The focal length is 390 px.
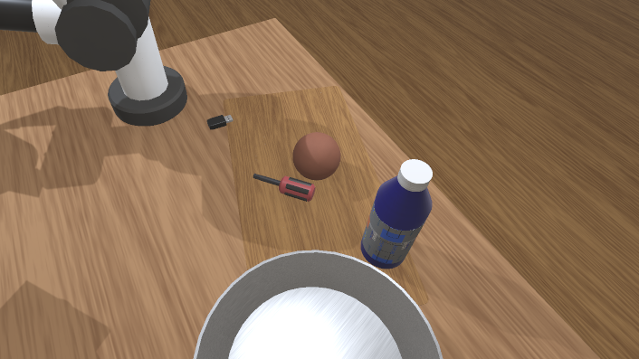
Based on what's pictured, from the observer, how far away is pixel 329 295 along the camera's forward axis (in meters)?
0.46

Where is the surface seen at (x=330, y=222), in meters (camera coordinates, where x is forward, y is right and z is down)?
(0.524, 0.014, 0.058)

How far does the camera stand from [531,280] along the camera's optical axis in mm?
1396

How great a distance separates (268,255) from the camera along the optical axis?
487mm

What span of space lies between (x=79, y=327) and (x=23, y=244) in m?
0.15

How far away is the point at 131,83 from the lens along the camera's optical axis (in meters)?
0.57

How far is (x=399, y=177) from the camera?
0.39 m

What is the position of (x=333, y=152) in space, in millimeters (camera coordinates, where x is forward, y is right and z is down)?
(525, 17, -35)

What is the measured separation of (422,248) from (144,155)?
416mm

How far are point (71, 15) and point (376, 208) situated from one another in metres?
0.41

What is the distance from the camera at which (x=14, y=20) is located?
0.46 metres

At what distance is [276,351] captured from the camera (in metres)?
0.42

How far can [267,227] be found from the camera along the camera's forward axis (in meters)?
0.51

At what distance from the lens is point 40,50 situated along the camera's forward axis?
6.510 ft

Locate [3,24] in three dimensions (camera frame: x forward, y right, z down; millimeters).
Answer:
(463, -397, -194)
